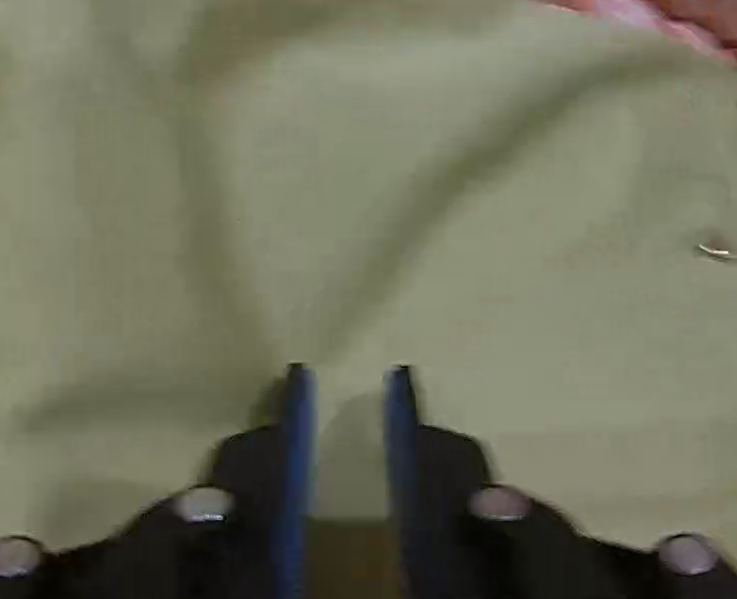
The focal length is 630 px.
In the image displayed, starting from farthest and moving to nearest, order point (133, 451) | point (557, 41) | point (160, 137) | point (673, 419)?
point (557, 41), point (673, 419), point (160, 137), point (133, 451)

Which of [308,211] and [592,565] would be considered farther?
[308,211]

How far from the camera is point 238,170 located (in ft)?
0.430

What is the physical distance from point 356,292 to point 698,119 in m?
0.167

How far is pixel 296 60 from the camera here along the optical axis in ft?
0.468

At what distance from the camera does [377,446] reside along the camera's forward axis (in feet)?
0.401

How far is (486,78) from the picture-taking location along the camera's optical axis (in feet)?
0.530

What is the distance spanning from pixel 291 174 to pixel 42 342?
6.4 centimetres

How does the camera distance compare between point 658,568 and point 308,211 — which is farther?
point 308,211

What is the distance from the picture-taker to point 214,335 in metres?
0.119

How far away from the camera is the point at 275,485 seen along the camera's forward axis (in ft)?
0.277

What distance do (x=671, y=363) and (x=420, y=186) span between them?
84 millimetres

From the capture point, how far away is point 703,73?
0.745 feet

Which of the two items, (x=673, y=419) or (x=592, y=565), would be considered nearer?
(x=592, y=565)

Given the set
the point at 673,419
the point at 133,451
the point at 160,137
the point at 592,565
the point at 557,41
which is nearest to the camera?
the point at 592,565

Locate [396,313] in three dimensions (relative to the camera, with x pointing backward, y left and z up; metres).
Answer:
(-0.134, -0.006, -0.003)

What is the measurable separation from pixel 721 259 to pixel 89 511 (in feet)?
0.620

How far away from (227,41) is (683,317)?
145 millimetres

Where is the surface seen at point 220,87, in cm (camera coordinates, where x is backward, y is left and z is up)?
(-13.6, 3.4, 4.9)

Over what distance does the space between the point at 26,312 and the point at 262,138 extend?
64mm

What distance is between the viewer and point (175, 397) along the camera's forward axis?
0.372 ft

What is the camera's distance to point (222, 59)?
13.8cm

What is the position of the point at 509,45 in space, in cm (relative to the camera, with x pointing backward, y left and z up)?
(-16.8, -4.2, 7.3)
